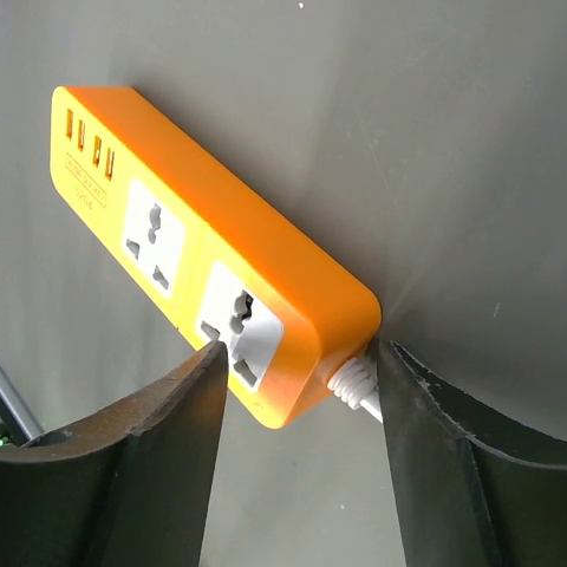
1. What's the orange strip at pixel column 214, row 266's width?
0.056 m
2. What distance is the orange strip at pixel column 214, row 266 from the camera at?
0.143 m
